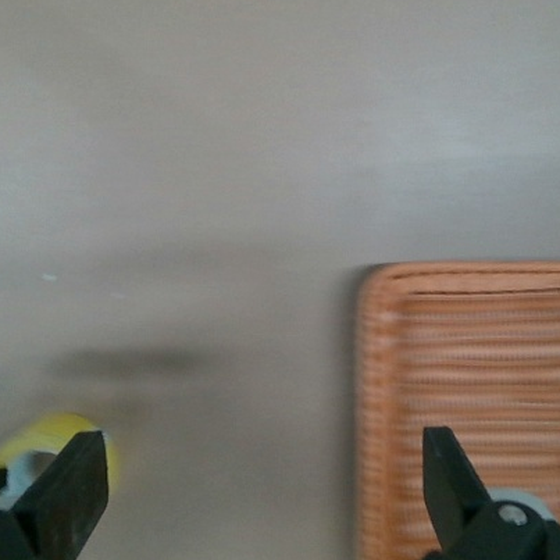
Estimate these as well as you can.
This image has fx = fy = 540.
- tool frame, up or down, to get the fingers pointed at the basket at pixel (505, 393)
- down
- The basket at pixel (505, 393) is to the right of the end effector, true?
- yes
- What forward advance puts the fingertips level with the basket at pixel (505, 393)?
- 331 millimeters
